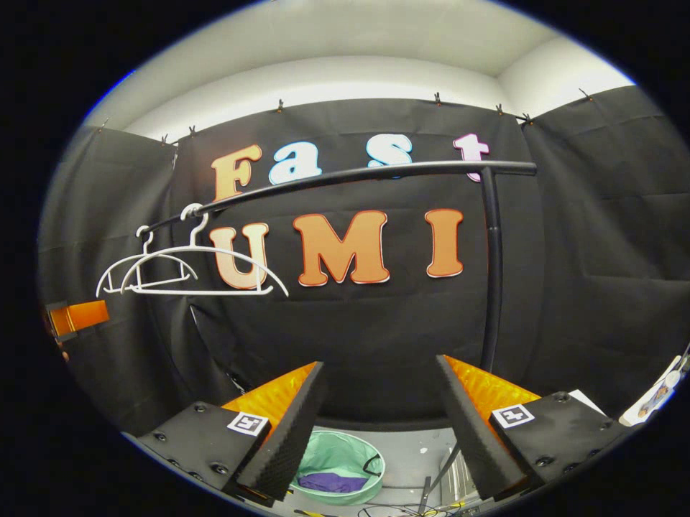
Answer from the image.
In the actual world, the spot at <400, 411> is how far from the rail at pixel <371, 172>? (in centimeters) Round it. 140 cm
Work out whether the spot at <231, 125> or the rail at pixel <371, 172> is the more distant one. the spot at <231, 125>
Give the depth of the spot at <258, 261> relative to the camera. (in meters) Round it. 0.98 m
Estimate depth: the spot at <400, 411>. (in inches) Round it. 41 in
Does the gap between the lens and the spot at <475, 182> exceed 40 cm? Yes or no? yes
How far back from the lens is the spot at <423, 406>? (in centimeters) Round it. 102 cm
